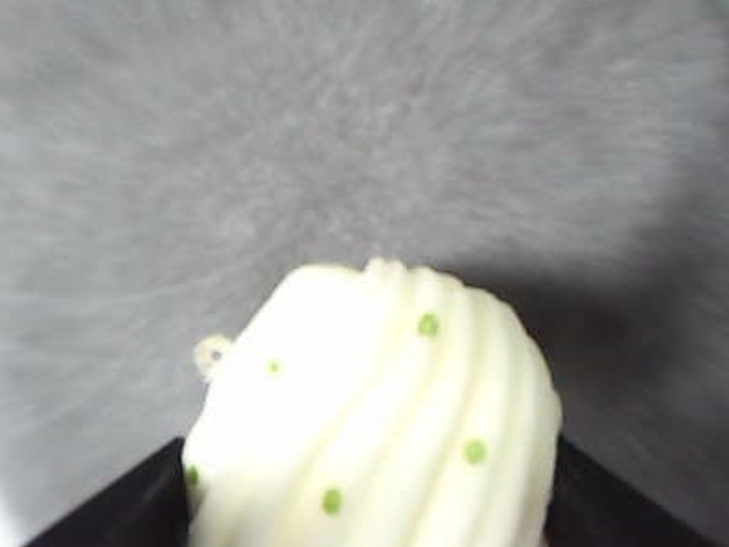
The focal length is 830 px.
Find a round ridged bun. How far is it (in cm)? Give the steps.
Location: (370, 448)
Opposite edges: (184, 448), (549, 496)
Apparent span = sqrt((549 - 184)^2 + (496 - 448)^2) = 368 px
Real span ≈ 4.8 cm
Distance from the camera = focal length * real span / apparent span = 830 * 4.8 / 368 = 10.8 cm
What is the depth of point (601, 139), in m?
0.151
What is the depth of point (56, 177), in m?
0.154
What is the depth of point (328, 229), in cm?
15.3
